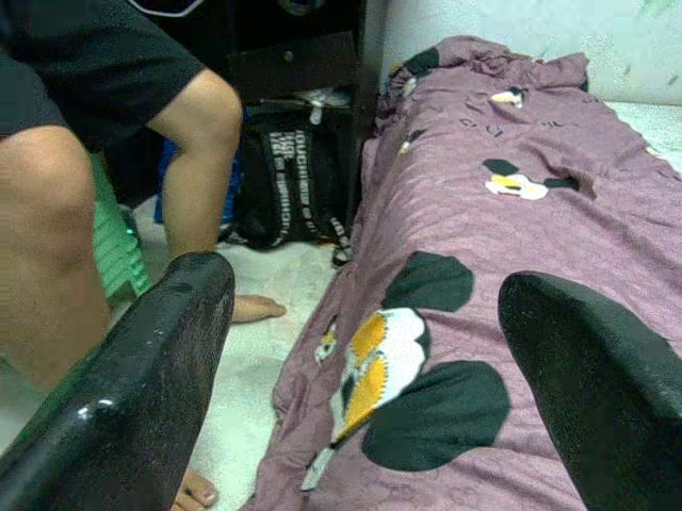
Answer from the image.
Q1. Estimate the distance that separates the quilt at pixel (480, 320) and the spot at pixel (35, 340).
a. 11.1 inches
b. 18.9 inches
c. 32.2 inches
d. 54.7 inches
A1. b. 18.9 inches

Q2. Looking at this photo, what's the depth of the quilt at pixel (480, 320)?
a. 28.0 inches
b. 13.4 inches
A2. b. 13.4 inches

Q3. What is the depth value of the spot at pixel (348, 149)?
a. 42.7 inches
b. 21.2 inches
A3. a. 42.7 inches

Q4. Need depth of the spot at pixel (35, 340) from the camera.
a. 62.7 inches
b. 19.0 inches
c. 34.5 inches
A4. b. 19.0 inches

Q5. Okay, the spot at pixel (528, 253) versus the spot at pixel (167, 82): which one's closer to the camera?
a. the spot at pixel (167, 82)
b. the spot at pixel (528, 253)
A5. b. the spot at pixel (528, 253)

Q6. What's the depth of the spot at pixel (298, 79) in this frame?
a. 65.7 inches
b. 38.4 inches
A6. b. 38.4 inches

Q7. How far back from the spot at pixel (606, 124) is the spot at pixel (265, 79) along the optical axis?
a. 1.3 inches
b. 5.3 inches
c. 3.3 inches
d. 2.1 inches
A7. b. 5.3 inches

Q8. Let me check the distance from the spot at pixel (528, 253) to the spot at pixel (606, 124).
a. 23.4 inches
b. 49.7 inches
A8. a. 23.4 inches

